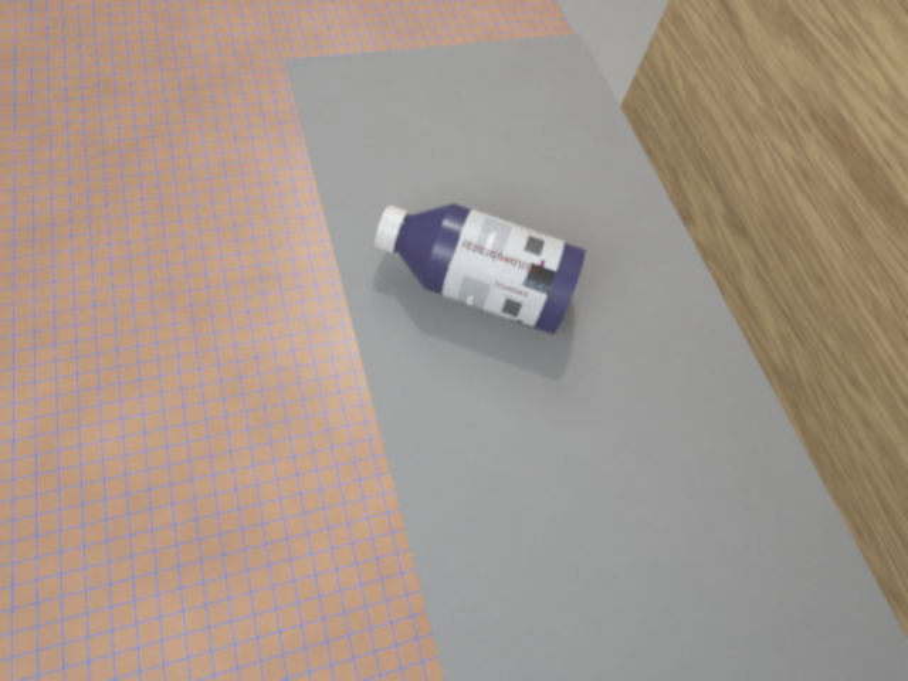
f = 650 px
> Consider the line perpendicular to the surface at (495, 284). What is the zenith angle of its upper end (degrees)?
~56°
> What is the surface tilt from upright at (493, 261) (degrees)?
~59°
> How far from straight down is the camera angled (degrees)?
~28°
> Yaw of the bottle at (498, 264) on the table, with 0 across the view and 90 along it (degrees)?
~19°
